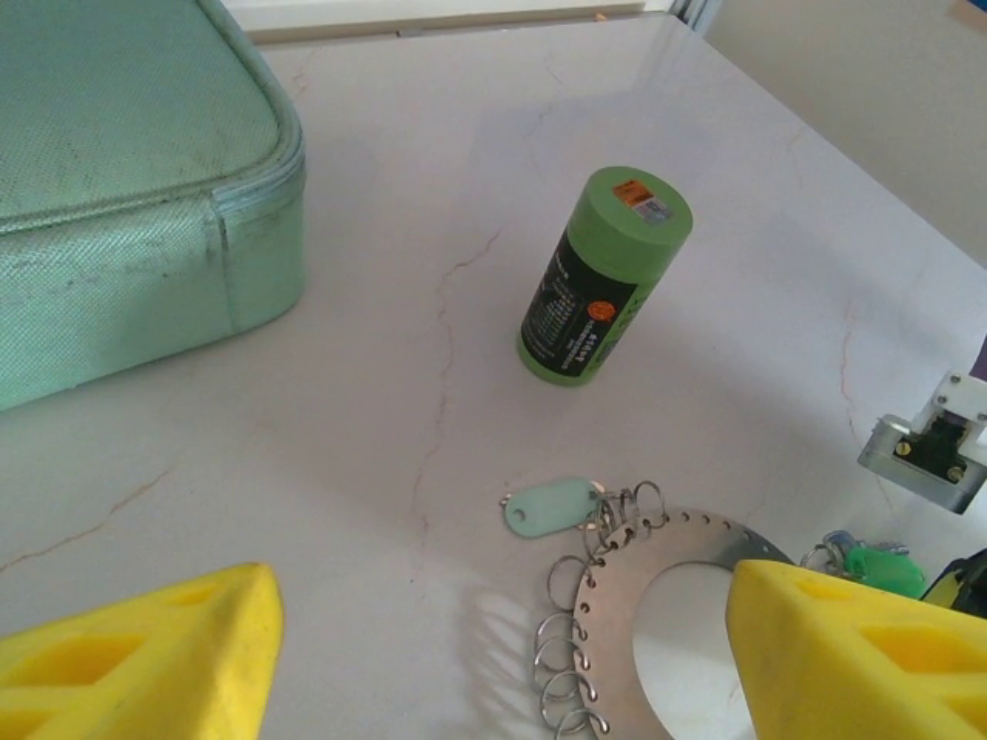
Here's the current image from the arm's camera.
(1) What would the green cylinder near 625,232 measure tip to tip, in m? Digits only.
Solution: 0.113
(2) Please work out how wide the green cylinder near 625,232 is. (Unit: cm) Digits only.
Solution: 4.7
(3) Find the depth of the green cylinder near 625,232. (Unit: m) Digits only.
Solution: 0.245
